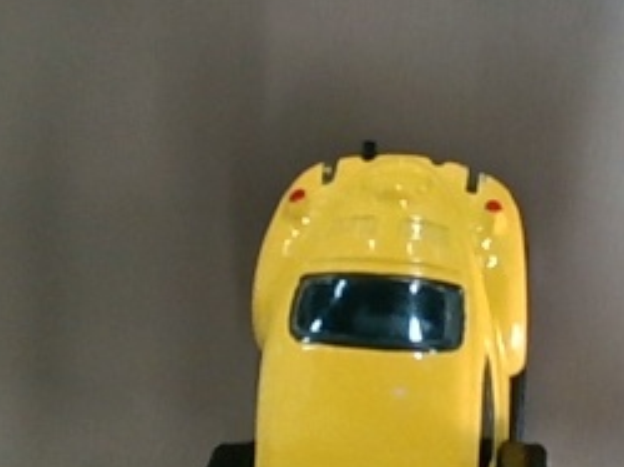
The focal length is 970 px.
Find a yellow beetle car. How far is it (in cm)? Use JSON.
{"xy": [388, 288], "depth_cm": 14.4}
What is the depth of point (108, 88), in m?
0.174
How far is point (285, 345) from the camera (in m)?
0.145
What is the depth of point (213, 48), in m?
0.171
